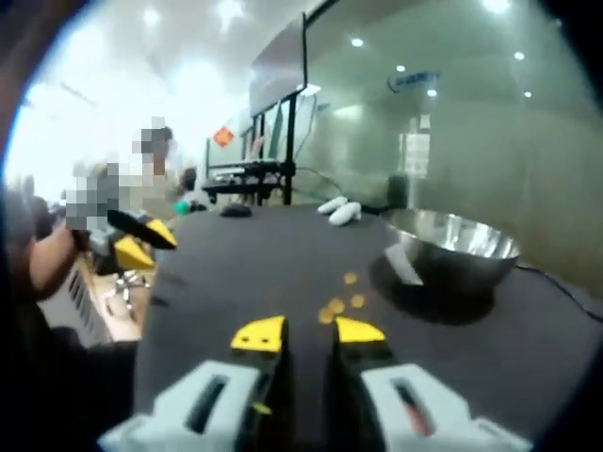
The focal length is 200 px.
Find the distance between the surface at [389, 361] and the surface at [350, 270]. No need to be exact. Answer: About 22 cm
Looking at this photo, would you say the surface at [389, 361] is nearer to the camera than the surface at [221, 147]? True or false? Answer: True
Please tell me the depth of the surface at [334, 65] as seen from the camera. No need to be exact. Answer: About 82 cm
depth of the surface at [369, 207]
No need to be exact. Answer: About 67 cm
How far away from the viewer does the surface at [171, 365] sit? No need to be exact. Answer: About 10 cm
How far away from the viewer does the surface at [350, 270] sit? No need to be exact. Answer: About 28 cm
